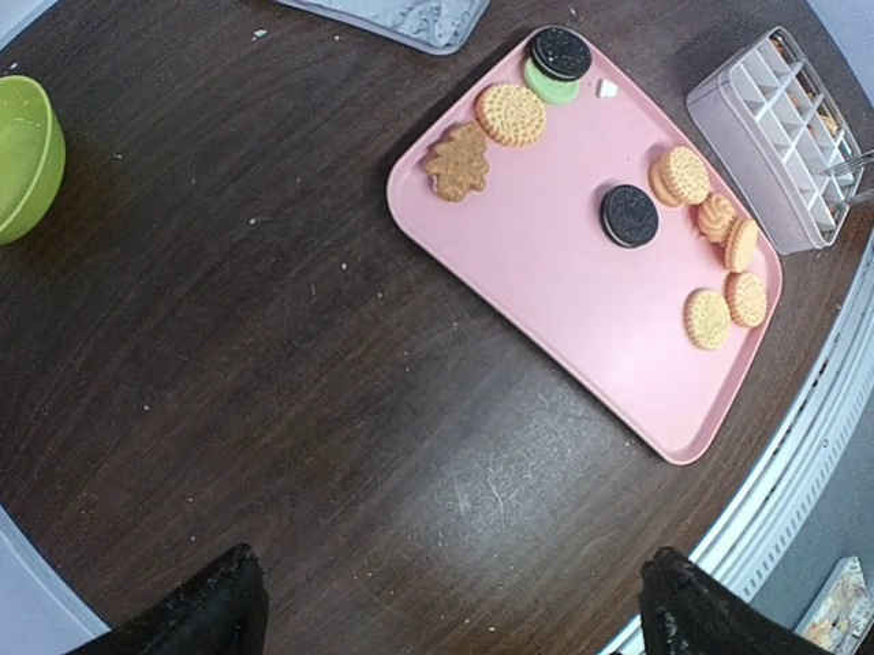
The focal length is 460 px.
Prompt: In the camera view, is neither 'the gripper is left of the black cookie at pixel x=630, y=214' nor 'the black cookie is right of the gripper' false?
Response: yes

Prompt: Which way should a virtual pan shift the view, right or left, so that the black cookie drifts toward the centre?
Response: right

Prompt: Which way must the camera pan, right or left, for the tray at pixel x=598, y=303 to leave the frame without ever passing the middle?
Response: left

